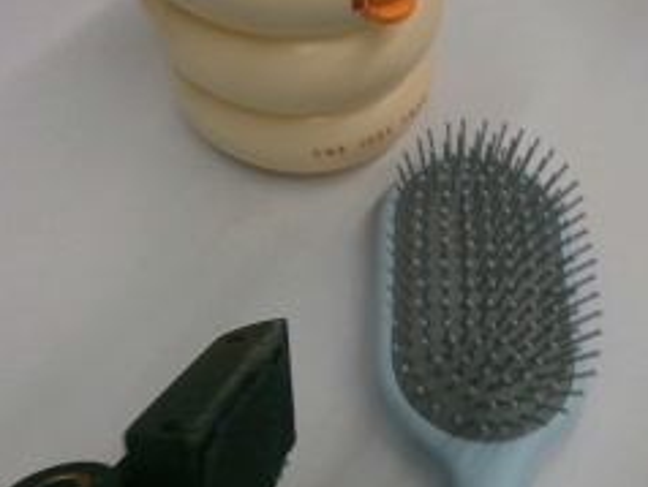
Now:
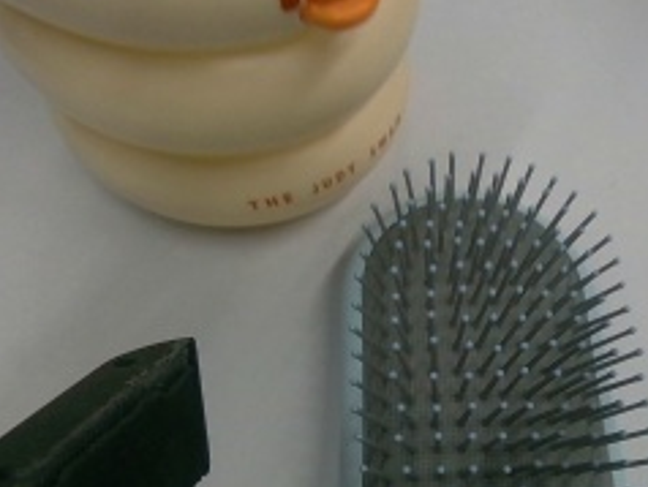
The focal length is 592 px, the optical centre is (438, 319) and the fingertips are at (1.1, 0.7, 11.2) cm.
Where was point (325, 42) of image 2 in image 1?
[377, 32]
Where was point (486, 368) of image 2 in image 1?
[483, 281]
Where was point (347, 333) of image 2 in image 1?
[381, 254]
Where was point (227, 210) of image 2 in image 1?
[296, 158]
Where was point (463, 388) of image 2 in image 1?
[466, 292]
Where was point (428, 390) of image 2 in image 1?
[440, 295]
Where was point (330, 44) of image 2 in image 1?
[380, 35]
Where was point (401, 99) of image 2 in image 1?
[428, 79]
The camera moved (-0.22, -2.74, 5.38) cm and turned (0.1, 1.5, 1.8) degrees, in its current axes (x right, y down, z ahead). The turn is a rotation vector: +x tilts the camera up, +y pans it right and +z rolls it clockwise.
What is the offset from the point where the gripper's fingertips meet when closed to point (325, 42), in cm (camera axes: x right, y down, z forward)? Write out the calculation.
In image 1: (377, 32)
Lens distortion: small
Without the rotation = (377, 32) rotated by (-0.1, -1.5, -1.8) degrees = (352, 35)
Disparity in x = 352 - 325 = 27 px
Pixels from centre = 352 - 438 = -86 px
Depth = (focal length × move right - pixels from centre × move ahead) / disparity = (592 × (-0.22) - (-86) × 5.38) / 27 = (-130.24 - (-462.68)) / 27 = 332.44 / 27 = 12.3 cm
Right of the camera = (x - centre x) × depth / focal length = (325 - 438) × 12.3 / 592 = -2.3 cm
Down from the camera = (y - centre y) × depth / focal length = (42 - 319) × 12.3 / 592 = -5.8 cm
Offset = (right, down, depth) - fingertips = (-2.3, -5.8, 12.3) - (1.1, 0.7, 11.2) = (-3.4, -6.5, 1.1) cm
If I closed now, would that point be between the fingertips? no
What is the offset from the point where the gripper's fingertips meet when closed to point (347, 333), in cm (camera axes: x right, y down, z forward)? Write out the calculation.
In image 1: (381, 254)
Lens distortion: small
Without the rotation = (381, 254) rotated by (-0.1, -1.5, -1.8) degrees = (363, 257)
Disparity in y = 257 - 333 = -76 px
Pixels from centre = 257 - 319 = -62 px
Depth = (focal length × move down - pixels from centre × move ahead) / disparity = (592 × (-2.74) - (-62) × 5.38) / (-76) = (-1622.08 - (-333.56)) / (-76) = -1288.52 / (-76) = 17.0 cm
Right of the camera = (x - centre x) × depth / focal length = (347 - 438) × 17.0 / 592 = -2.6 cm
Down from the camera = (y - centre y) × depth / focal length = (333 - 319) × 17.0 / 592 = 0.4 cm
Offset = (right, down, depth) - fingertips = (-2.6, 0.4, 17.0) - (1.1, 0.7, 11.2) = (-3.7, -0.3, 5.8) cm
If I closed now, would that point be between the fingertips? no
